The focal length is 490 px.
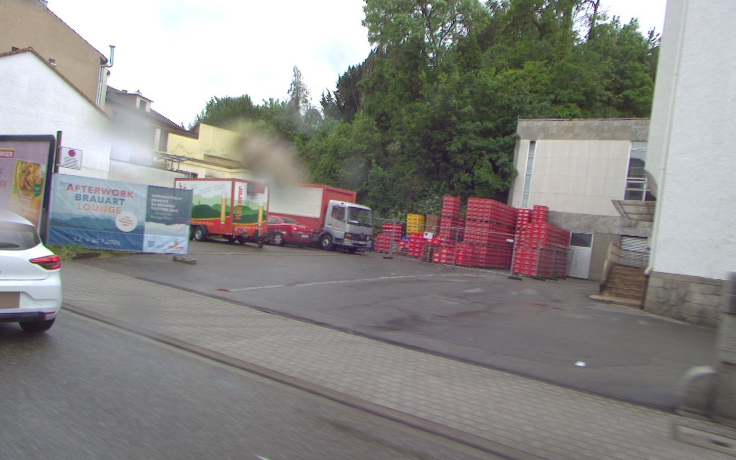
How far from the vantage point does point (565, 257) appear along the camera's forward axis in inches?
1367

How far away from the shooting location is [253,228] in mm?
21345

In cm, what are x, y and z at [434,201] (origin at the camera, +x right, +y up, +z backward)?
(509, 211, -3775)

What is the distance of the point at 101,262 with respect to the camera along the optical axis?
1265 centimetres

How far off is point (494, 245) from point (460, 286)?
57.5 ft

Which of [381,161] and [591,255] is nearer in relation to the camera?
[591,255]

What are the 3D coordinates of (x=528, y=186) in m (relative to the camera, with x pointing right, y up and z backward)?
(12.88, 3.37, -39.49)

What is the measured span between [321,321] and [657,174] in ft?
52.4

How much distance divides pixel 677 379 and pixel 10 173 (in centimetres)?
1664

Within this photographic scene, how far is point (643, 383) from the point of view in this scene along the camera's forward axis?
6.44 m

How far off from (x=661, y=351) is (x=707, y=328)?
5.13 meters

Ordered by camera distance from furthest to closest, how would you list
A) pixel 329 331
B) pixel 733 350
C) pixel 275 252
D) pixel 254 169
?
pixel 254 169
pixel 275 252
pixel 329 331
pixel 733 350

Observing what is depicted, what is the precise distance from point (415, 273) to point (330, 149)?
91.7 feet

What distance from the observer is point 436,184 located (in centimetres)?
3913

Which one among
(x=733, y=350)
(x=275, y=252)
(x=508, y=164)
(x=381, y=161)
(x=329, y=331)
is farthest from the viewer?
(x=381, y=161)

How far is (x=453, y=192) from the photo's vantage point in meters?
38.5

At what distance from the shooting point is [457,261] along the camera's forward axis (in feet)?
91.6

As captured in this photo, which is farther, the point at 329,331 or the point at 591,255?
the point at 591,255

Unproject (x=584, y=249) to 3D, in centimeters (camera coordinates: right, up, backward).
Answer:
(1532, -136, -3431)

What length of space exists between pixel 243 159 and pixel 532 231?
38839mm

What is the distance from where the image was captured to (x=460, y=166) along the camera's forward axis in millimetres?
39471

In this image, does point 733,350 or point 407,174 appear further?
point 407,174

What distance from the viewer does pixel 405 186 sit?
3885cm
